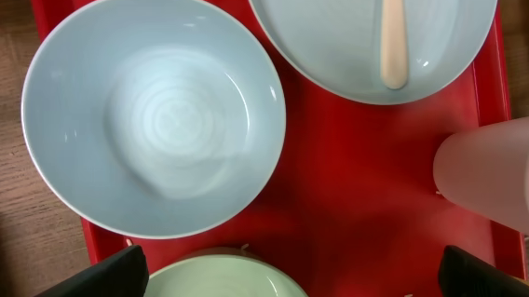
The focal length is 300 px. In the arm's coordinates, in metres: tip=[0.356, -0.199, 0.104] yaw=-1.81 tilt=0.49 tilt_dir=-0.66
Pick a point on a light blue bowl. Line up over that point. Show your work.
Light blue bowl: pixel (153, 102)
Going straight down, the gripper lands at: (258, 203)
Gap right in the picture ≈ -0.066 m
Gap up in the picture ≈ 0.064 m
Picture right, in the arm's axes = (cos(yaw), sin(yaw)) = (cos(-1.81), sin(-1.81)) = (-0.237, -0.972)
Picture up, in the arm's axes = (-sin(yaw), cos(yaw)) = (0.972, -0.237)
Move = gap right · picture right + gap up · picture up = -0.066 · (-0.237, -0.972) + 0.064 · (0.972, -0.237) = (0.078, 0.049) m
Goal = tip + move = (0.356, -0.199) + (0.078, 0.049) = (0.434, -0.150) m
Length of the move = √(0.078² + 0.049²) = 0.092 m
Already lined up (within 0.02 m)? 0.092 ≥ 0.02, so no
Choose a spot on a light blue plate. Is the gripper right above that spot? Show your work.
Light blue plate: pixel (318, 21)
Going straight down, the gripper lands at: (258, 203)
Gap right in the picture ≈ 0.039 m
Gap up in the picture ≈ 0.123 m
Picture right, in the arm's axes = (cos(yaw), sin(yaw)) = (cos(-1.81), sin(-1.81)) = (-0.237, -0.972)
Picture up, in the arm's axes = (-sin(yaw), cos(yaw)) = (0.972, -0.237)
Move = gap right · picture right + gap up · picture up = 0.039 · (-0.237, -0.972) + 0.123 · (0.972, -0.237) = (0.110, -0.067) m
Goal = tip + move = (0.356, -0.199) + (0.110, -0.067) = (0.466, -0.266) m
Length of the move = √(0.110² + (-0.067)²) = 0.129 m
Lined up (within 0.02 m)? 0.129 ≥ 0.02, so no
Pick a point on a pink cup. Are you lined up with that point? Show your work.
Pink cup: pixel (513, 167)
Going straight down, the gripper lands at: (258, 203)
Gap right in the picture ≈ 0.119 m
Gap up in the picture ≈ 0.027 m
Picture right, in the arm's axes = (cos(yaw), sin(yaw)) = (cos(-1.81), sin(-1.81)) = (-0.237, -0.972)
Picture up, in the arm's axes = (-sin(yaw), cos(yaw)) = (0.972, -0.237)
Move = gap right · picture right + gap up · picture up = 0.119 · (-0.237, -0.972) + 0.027 · (0.972, -0.237) = (-0.002, -0.122) m
Goal = tip + move = (0.356, -0.199) + (-0.002, -0.122) = (0.354, -0.321) m
Length of the move = √((-0.002)² + (-0.122)²) = 0.122 m
Lined up (within 0.02 m)? 0.122 ≥ 0.02, so no
